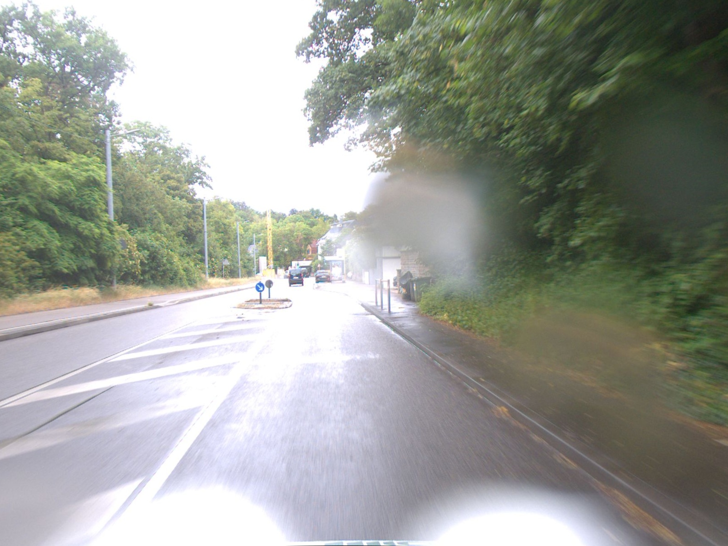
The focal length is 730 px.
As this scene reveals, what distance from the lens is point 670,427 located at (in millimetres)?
6587

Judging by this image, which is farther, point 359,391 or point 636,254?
point 636,254

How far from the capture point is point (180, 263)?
2217 inches

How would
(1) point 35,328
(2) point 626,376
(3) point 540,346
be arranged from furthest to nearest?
(1) point 35,328
(3) point 540,346
(2) point 626,376

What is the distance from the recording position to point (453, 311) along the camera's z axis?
1847 cm

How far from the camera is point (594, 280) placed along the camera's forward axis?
12068 mm

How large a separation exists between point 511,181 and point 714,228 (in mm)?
9719

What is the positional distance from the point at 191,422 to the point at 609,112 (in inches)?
258

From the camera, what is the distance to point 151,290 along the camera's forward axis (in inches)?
1780

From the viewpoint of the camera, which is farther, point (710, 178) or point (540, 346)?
point (540, 346)

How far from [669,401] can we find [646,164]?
339cm

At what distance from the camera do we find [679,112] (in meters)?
8.37

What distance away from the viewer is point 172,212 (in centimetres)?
7387

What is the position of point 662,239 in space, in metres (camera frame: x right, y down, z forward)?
(4.01, -0.43, 9.97)

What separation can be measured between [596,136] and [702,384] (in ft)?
18.1

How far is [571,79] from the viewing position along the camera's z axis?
850cm

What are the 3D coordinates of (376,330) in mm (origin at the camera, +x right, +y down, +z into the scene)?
(313, 1430, 19373)

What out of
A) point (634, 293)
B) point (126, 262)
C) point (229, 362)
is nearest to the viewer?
point (634, 293)

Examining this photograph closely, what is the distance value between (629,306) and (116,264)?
32584mm

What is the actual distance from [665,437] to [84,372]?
27.0ft

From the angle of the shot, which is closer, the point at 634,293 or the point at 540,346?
the point at 634,293

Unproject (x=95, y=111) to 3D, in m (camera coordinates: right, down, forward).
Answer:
(-17.46, -10.02, 47.28)

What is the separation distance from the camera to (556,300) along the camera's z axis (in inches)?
486
